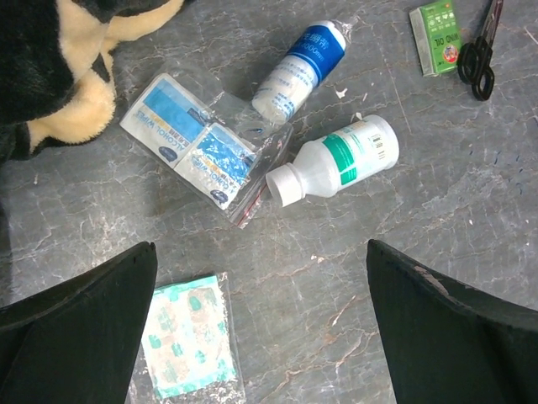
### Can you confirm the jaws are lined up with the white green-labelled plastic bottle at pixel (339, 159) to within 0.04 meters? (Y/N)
N

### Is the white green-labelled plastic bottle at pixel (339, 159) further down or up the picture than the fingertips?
up

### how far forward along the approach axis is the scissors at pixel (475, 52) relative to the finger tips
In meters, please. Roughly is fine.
roughly 0.22 meters

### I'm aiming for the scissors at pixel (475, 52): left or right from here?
right

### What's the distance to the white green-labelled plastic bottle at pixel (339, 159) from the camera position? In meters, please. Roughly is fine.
roughly 0.27 meters

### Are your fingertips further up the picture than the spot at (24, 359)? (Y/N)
Y

